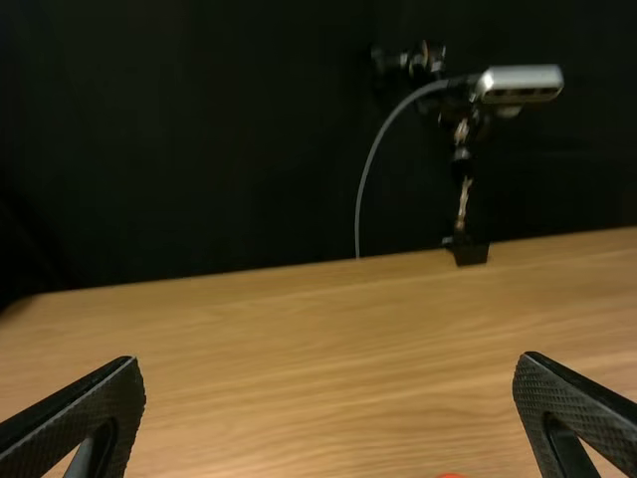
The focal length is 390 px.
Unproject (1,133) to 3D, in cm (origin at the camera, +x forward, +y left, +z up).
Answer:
(54.2, 45.0, 14.5)

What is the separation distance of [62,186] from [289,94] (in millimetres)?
375

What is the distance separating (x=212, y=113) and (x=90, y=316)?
33.1 centimetres

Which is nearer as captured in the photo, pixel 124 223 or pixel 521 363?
pixel 521 363

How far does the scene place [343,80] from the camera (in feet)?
1.84

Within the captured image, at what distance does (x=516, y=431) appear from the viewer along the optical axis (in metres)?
0.36

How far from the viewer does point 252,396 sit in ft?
1.34

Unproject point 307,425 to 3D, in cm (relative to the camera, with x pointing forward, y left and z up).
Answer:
(37.8, 1.4, -18.4)

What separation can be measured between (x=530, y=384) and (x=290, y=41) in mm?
548

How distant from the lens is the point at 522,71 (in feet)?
1.29

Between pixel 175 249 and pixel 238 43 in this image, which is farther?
pixel 175 249

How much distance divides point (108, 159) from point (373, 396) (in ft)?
1.63

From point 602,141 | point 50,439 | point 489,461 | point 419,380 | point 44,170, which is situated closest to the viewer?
point 50,439

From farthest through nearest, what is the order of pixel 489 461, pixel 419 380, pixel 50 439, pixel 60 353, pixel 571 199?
pixel 571 199, pixel 60 353, pixel 419 380, pixel 489 461, pixel 50 439

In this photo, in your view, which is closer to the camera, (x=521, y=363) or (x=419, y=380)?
(x=521, y=363)

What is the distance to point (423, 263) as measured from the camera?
1.913 ft

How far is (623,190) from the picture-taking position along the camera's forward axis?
0.71m

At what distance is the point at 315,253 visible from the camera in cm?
71.0

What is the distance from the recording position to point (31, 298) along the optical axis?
0.57 meters

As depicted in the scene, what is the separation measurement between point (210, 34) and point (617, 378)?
2.050 feet

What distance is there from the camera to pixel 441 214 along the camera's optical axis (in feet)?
2.26

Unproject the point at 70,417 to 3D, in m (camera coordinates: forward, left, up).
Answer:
(0.062, 0.041, -0.029)

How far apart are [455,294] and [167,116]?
47.3 centimetres
